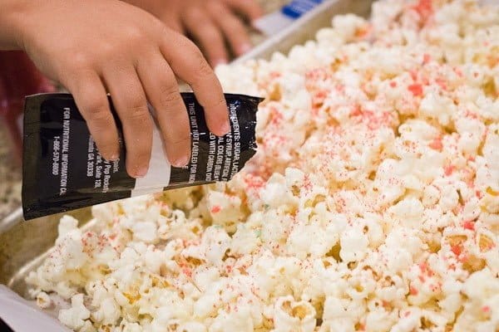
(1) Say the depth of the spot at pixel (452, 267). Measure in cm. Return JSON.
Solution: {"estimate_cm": 48.3}
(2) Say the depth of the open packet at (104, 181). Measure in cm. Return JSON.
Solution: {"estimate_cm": 49.8}
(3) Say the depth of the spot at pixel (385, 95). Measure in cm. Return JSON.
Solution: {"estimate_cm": 60.2}
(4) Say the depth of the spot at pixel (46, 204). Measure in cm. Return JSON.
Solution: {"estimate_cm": 49.6}
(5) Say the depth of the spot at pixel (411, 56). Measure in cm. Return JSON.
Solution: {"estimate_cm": 62.8}
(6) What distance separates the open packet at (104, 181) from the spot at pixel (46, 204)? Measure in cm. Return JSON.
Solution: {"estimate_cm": 3.1}
